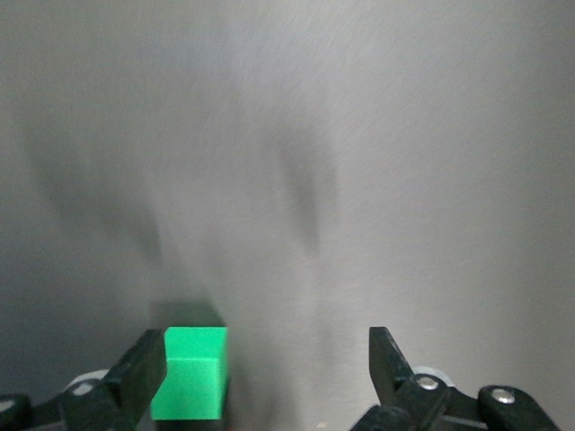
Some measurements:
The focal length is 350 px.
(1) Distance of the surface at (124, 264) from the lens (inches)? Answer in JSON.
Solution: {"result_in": 8.2}
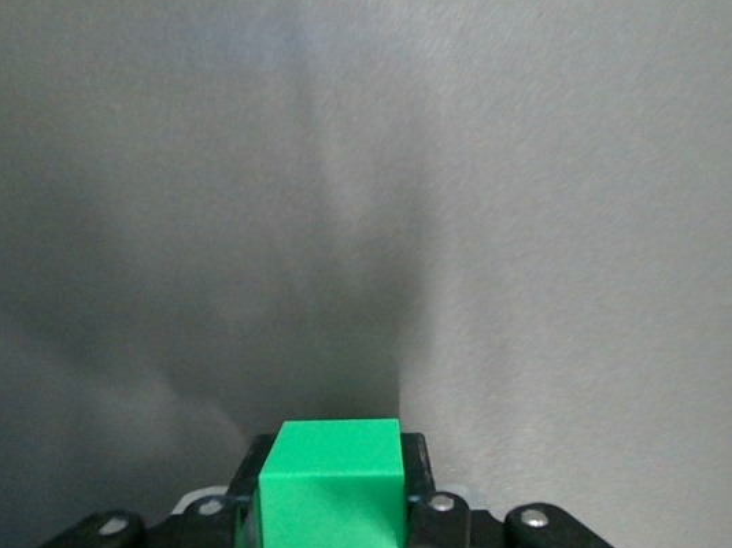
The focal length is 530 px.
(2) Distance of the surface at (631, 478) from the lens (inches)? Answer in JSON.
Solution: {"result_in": 7.2}
